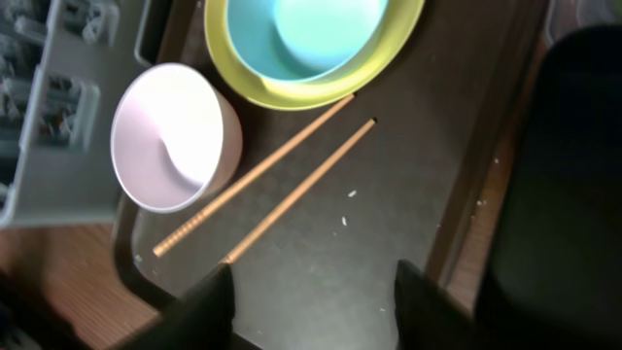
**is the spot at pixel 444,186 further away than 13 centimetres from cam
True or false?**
True

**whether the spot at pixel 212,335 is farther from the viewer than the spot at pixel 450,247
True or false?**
False

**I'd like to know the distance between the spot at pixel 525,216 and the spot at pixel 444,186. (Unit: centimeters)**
The 3D distance between the spot at pixel 525,216 and the spot at pixel 444,186 comes to 5.2 centimetres.

